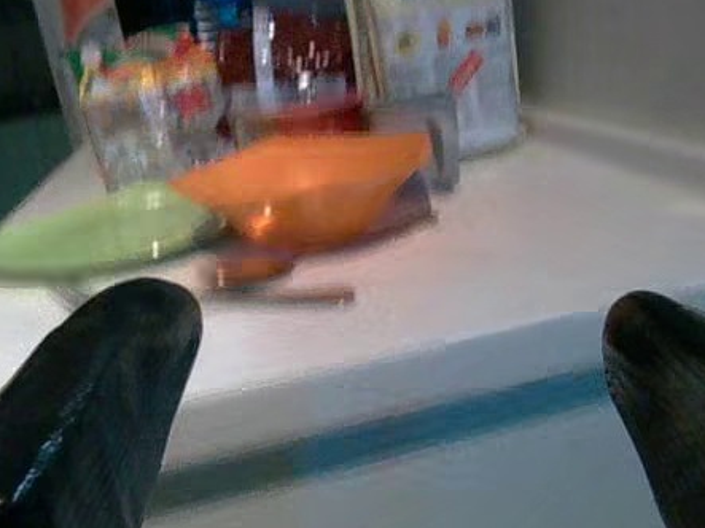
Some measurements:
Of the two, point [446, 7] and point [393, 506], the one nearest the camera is point [393, 506].
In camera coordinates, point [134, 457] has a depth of 78 mm.
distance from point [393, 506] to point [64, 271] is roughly 286 mm
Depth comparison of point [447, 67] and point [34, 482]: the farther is point [447, 67].
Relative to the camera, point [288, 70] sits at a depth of 670 mm.
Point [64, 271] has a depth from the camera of 468 mm.
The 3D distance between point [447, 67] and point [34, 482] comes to 609 mm.
